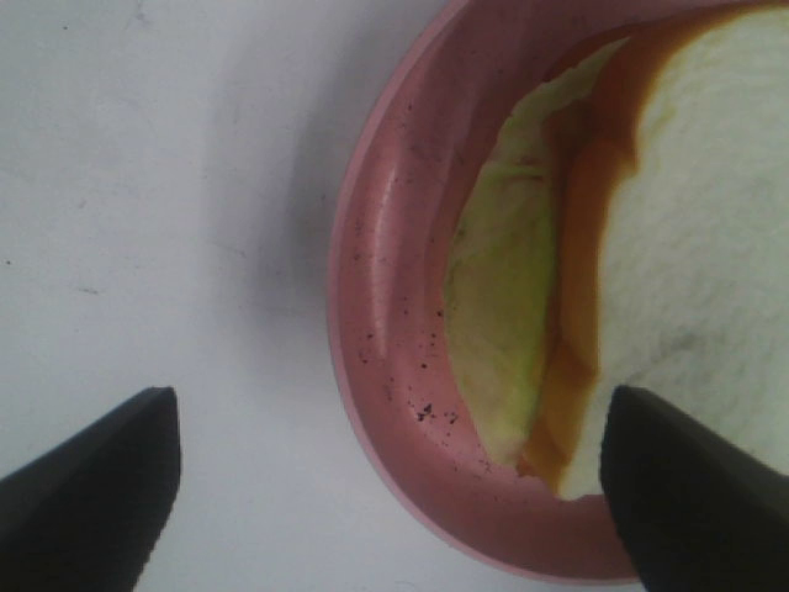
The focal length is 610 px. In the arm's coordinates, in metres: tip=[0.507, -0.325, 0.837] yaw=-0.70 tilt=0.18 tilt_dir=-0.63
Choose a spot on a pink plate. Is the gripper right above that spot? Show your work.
Pink plate: pixel (376, 321)
Going straight down, the gripper lands at: (349, 298)
Gap right in the image ≈ 0.010 m
Gap up in the image ≈ -0.011 m
Image right, in the arm's axes = (cos(yaw), sin(yaw)) = (cos(-0.70), sin(-0.70)) = (0.765, -0.644)
Image up, in the arm's axes = (-sin(yaw), cos(yaw)) = (0.644, 0.765)
Move = gap right · image right + gap up · image up = 0.010 · (0.765, -0.644) + (-0.011) · (0.644, 0.765) = (0.001, -0.015) m
Goal = tip + move = (0.507, -0.325) + (0.001, -0.015) = (0.508, -0.340) m
Distance to move = √(0.001² + (-0.015)²) = 0.015 m
Lined up (within 0.02 m)? 0.015 < 0.02, so yes
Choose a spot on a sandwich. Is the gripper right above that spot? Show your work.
Sandwich: pixel (703, 247)
Going straight down, the gripper lands at: (349, 298)
Gap right in the image ≈ 0.089 m
Gap up in the image ≈ 0.023 m
Image right, in the arm's axes = (cos(yaw), sin(yaw)) = (cos(-0.70), sin(-0.70)) = (0.765, -0.644)
Image up, in the arm's axes = (-sin(yaw), cos(yaw)) = (0.644, 0.765)
Move = gap right · image right + gap up · image up = 0.089 · (0.765, -0.644) + 0.023 · (0.644, 0.765) = (0.083, -0.040) m
Goal = tip + move = (0.507, -0.325) + (0.083, -0.040) = (0.590, -0.365) m
Distance to move = √(0.083² + (-0.040)²) = 0.092 m
Lined up (within 0.02 m)? 0.092 ≥ 0.02, so no
